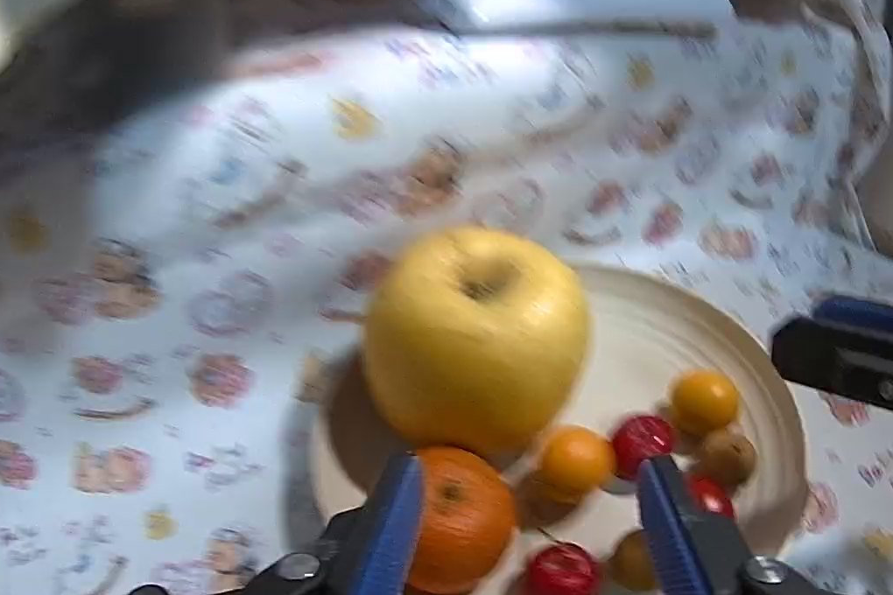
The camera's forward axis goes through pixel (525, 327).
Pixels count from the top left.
Q: Report the vector from the camera to the big yellow apple as three numbers in cm, with axes x right, y down, z forward.
A: (-1.5, -0.1, 17.2)
